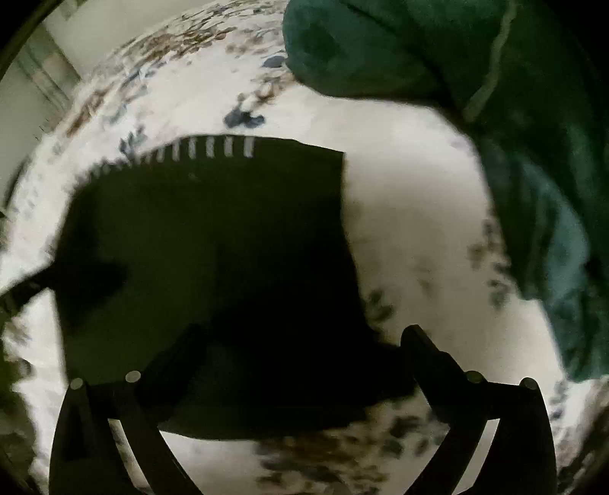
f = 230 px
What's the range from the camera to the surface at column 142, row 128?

28.8 cm

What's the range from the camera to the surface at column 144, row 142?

27.9 cm

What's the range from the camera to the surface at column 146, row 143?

27.8 cm

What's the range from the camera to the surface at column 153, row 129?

28.4 cm

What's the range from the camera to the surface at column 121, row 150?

28.0 cm

